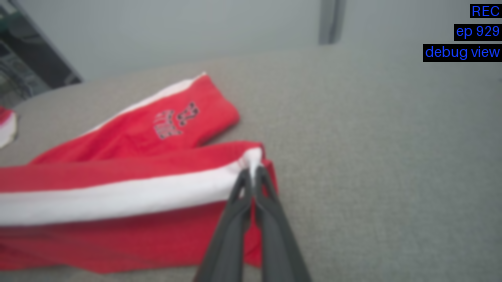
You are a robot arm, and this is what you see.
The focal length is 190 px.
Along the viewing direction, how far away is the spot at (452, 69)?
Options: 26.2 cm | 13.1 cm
26.2 cm
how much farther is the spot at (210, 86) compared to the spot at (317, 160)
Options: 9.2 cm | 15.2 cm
9.2 cm
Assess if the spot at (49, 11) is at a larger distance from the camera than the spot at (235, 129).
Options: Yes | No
Yes
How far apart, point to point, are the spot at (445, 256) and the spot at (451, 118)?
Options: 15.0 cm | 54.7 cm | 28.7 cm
15.0 cm
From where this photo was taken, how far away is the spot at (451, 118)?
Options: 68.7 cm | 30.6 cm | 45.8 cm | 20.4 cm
20.4 cm
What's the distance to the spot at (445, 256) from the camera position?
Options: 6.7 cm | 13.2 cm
13.2 cm
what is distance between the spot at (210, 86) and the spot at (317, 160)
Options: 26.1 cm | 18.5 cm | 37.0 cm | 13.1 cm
18.5 cm
